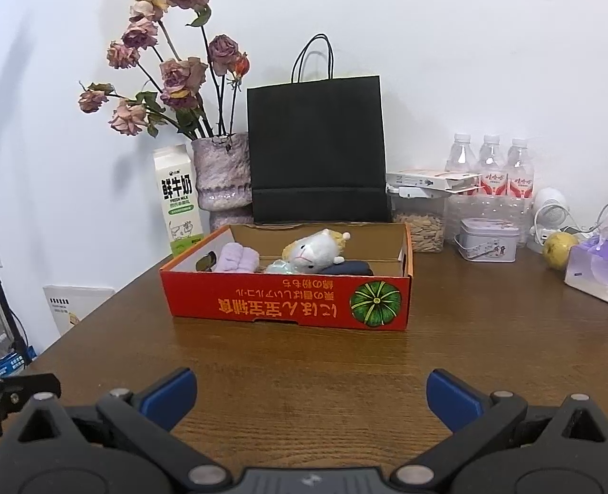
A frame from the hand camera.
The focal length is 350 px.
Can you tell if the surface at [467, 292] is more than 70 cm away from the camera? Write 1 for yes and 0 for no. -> 0
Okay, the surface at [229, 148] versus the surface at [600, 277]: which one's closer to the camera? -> The surface at [600, 277].
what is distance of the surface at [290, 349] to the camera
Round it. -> 38 cm.
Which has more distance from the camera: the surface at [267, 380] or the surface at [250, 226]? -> The surface at [250, 226].
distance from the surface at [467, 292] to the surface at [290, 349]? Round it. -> 28 cm.
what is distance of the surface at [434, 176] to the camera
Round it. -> 57 cm.
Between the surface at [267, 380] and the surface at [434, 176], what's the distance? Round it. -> 43 cm.
